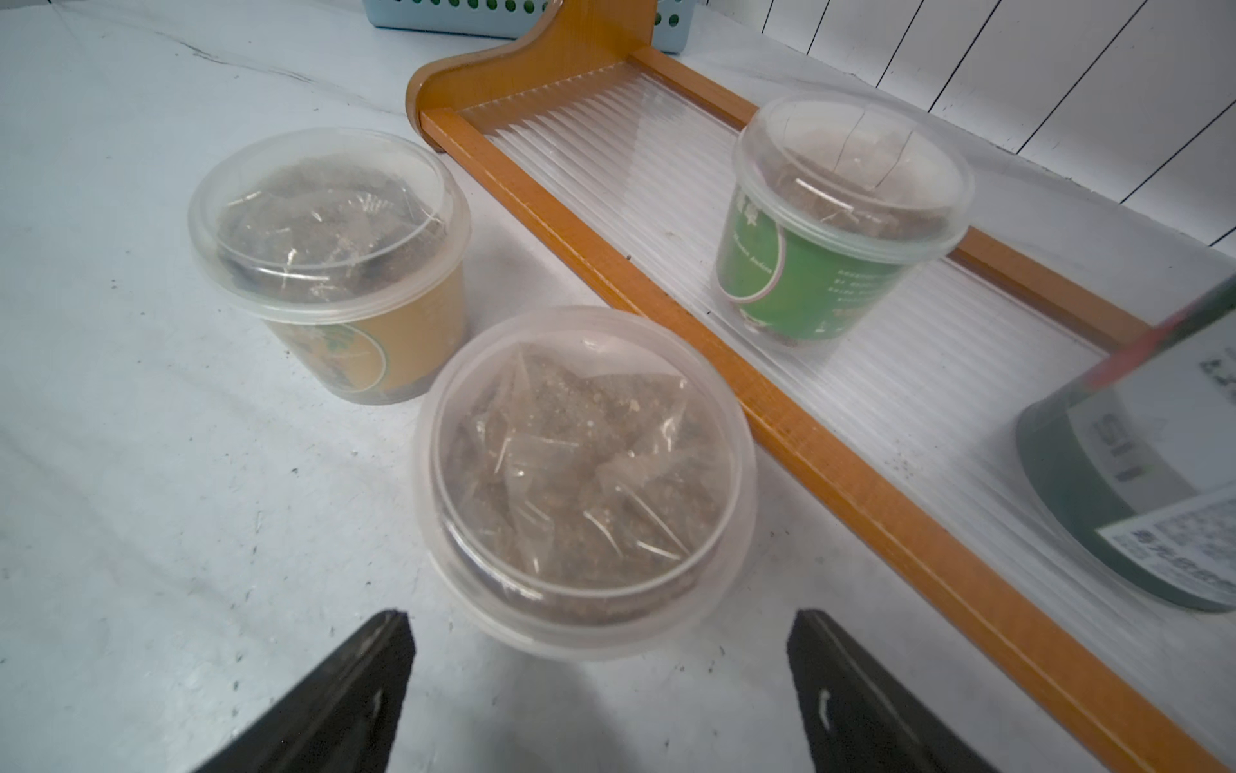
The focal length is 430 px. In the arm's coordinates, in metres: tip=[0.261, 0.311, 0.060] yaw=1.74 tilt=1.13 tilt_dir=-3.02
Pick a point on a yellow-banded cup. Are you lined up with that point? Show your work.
Yellow-banded cup: at (327, 267)
Going straight down, the gripper lands at: (591, 663)
Gap right in the picture ≈ -0.082 m
Gap up in the picture ≈ 0.081 m
Picture right, in the arm's axes = (cos(yaw), sin(yaw)) = (cos(1.74), sin(1.74)) = (-0.168, 0.986)
Picture up, in the arm's axes = (-sin(yaw), cos(yaw)) = (-0.986, -0.168)
Move = gap right × picture right + gap up × picture up = -0.082 × (-0.168, 0.986) + 0.081 × (-0.986, -0.168) = (-0.066, -0.094) m
Target = tip + move = (0.261, 0.311) + (-0.066, -0.094) = (0.195, 0.217) m
Distance to move = √((-0.066)² + (-0.094)²) = 0.115 m
Lined up (within 0.02 m)? 0.115 ≥ 0.02, so no
